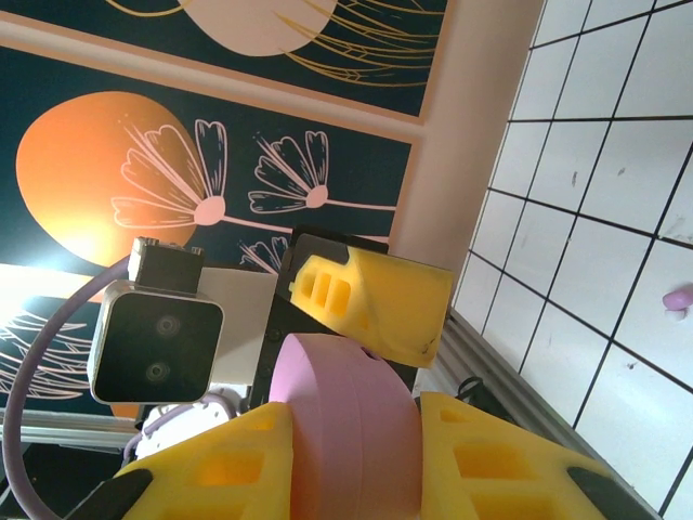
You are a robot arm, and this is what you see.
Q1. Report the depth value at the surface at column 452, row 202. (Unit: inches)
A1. 28.6 inches

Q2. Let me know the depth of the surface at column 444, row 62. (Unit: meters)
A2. 0.665 meters

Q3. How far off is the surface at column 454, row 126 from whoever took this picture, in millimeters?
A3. 693 millimeters

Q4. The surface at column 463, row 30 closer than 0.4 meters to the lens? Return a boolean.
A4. false

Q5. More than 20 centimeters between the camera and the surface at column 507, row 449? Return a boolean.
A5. false

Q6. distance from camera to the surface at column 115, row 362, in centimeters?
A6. 14.9 centimeters

